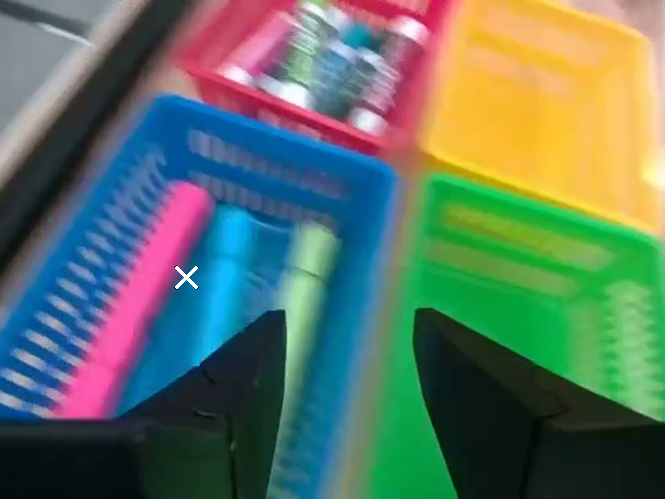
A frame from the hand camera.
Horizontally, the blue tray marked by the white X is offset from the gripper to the left.
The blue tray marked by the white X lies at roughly 213mm from the camera.
